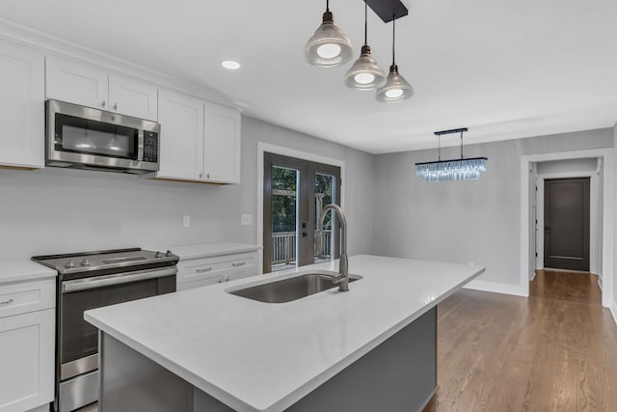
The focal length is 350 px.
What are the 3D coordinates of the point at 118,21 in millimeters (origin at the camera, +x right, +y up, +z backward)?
(-1112, 1076, -2023)

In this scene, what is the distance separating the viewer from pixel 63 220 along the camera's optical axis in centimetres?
260

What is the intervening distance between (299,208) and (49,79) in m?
3.07

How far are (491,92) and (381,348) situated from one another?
2610 mm

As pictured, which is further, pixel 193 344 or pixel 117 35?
pixel 117 35

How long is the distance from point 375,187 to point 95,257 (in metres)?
4.89

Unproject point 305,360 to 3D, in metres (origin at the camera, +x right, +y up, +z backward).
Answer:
(-0.01, -0.41, -0.91)

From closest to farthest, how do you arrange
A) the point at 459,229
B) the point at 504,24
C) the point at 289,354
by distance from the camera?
the point at 289,354
the point at 504,24
the point at 459,229

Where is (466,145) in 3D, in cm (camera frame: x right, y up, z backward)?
(249, 96, -548)

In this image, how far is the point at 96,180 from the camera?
2791mm

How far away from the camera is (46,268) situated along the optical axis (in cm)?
210

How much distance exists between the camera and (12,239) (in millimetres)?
2373

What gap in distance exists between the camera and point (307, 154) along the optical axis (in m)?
4.86

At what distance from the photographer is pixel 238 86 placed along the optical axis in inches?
120

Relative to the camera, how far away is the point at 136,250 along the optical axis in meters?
2.98

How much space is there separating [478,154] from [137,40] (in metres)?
4.89

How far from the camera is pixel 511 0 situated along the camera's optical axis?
1.79m

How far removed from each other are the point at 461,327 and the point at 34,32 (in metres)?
4.36

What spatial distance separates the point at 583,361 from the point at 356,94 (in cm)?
301

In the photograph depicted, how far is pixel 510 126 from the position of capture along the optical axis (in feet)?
14.3

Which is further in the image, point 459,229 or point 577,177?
point 577,177

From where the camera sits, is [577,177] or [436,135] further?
[577,177]

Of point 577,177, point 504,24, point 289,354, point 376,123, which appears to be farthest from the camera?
point 577,177
